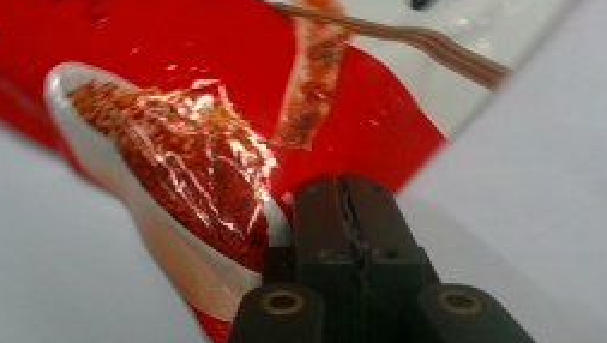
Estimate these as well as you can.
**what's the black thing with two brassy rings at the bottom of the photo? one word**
gripper

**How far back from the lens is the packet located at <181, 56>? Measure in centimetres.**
It's roughly 11.1 cm from the lens.

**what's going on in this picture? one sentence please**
a black gripper is positioned over a shiny red and white packet printed with a spoonful of reddish flakes, lying on a pale surface.

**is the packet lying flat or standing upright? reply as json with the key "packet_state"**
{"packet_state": "lying flat"}

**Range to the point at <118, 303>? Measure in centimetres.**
Looks like 11.4 cm.

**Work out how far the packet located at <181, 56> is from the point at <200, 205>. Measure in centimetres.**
Around 3.6 cm, point to point.

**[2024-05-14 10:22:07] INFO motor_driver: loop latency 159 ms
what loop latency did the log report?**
159 ms

